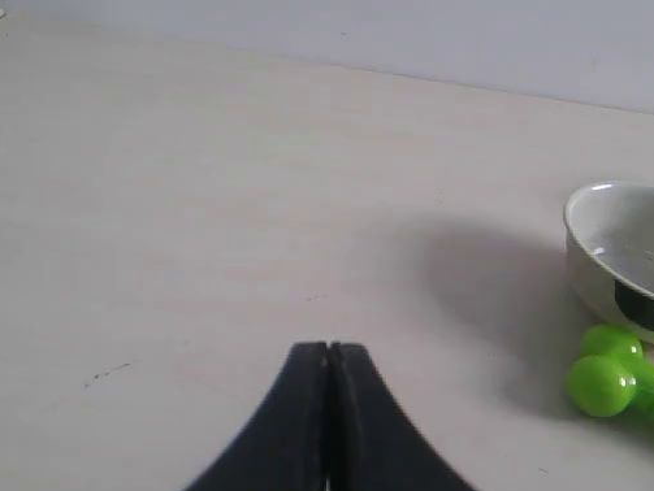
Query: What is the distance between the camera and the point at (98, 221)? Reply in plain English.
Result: Estimated at 41.9cm.
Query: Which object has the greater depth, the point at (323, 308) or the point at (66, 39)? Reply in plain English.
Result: The point at (66, 39) sits farther back.
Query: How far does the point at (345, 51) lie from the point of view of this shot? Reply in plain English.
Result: 65.8cm.
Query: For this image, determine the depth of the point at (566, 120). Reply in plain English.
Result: That's 62.5cm.
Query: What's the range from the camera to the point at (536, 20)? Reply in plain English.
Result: Its depth is about 61.8cm.
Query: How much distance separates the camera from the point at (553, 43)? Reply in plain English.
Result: I'd say 62.9cm.
